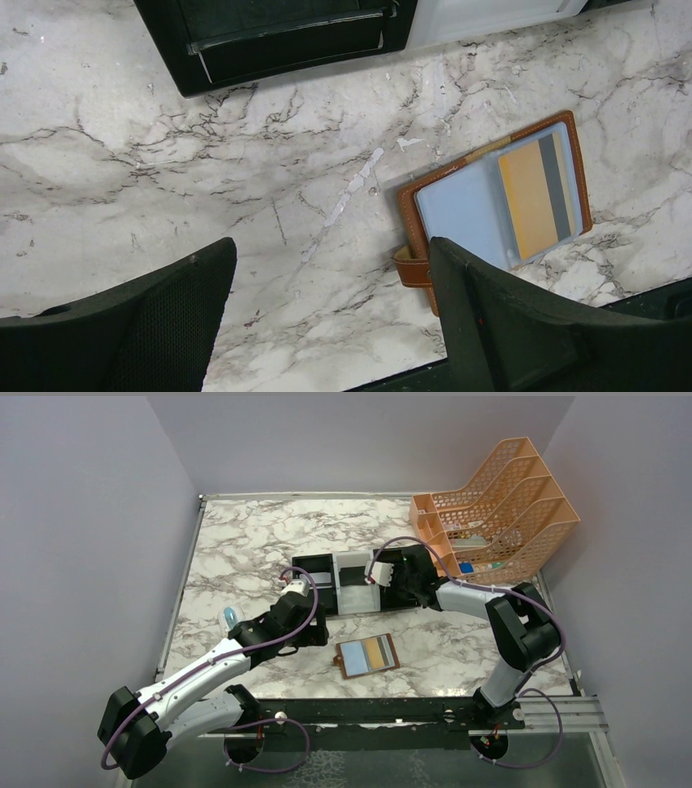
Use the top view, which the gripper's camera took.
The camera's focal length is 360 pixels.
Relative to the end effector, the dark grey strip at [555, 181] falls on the right.
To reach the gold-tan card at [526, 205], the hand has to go right.
